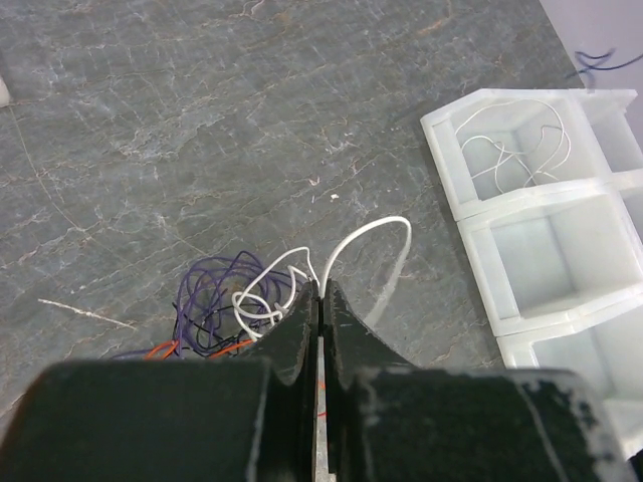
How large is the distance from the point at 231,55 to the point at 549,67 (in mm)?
487

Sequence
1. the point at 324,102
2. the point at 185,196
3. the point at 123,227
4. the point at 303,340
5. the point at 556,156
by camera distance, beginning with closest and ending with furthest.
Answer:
the point at 303,340 < the point at 123,227 < the point at 185,196 < the point at 324,102 < the point at 556,156

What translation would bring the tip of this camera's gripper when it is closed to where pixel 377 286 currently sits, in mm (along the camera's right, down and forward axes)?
(50, 24, 231)

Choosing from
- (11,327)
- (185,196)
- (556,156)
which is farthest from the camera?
(556,156)

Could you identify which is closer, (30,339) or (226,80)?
(30,339)

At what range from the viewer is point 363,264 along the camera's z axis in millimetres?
381

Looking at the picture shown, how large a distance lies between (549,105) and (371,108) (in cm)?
21.2

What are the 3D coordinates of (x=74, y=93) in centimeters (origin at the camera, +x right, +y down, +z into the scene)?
(-21.2, -12.4, 32.7)

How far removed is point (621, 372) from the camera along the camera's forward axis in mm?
444

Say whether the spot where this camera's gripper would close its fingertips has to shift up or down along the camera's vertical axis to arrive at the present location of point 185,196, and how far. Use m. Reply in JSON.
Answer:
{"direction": "up", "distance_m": 0.059}

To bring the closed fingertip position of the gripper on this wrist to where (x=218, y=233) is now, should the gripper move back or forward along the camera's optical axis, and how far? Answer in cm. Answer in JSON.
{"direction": "forward", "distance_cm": 18.9}

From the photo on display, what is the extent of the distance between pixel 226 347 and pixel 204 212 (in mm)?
116

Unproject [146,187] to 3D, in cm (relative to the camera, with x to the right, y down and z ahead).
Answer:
(-15.1, -4.6, 32.7)

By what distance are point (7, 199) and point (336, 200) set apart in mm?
266

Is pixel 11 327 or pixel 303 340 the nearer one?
pixel 303 340

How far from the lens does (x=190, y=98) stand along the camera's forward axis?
364 mm

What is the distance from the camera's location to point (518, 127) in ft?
1.664

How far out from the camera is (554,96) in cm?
44.3

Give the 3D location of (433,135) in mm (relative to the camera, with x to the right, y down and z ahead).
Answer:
(112, -114, 418)

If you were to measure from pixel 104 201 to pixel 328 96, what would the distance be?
244 mm

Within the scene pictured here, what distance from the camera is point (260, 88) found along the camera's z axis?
39.5cm

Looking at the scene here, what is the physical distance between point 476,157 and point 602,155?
135 mm

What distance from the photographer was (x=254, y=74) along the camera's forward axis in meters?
0.397

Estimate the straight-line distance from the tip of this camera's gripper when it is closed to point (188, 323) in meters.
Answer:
0.198

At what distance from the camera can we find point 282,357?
0.080m

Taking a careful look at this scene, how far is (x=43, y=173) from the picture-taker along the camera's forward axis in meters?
0.301

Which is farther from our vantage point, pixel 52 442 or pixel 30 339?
pixel 30 339
